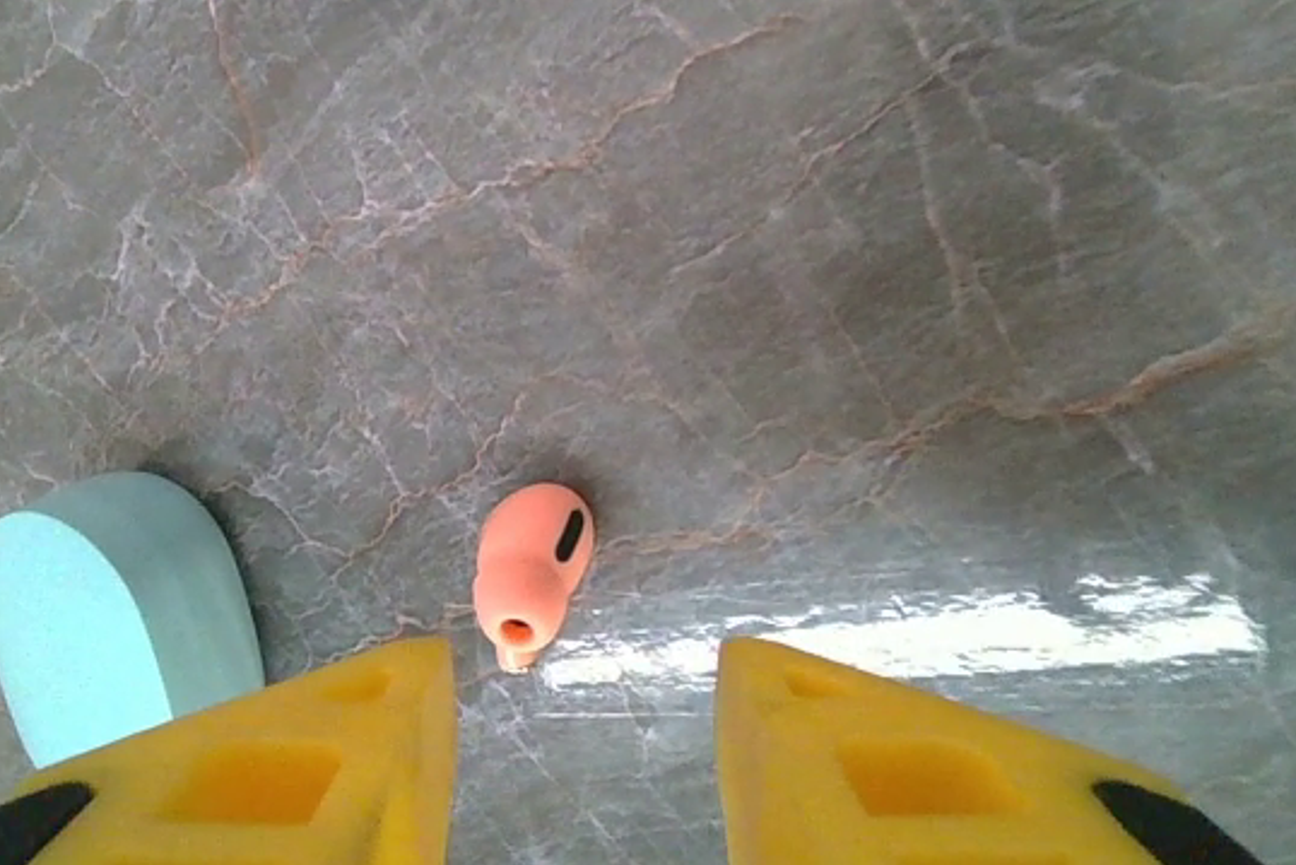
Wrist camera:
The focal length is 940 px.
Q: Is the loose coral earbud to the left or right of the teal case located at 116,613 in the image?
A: right
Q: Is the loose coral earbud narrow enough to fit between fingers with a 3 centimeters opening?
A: yes
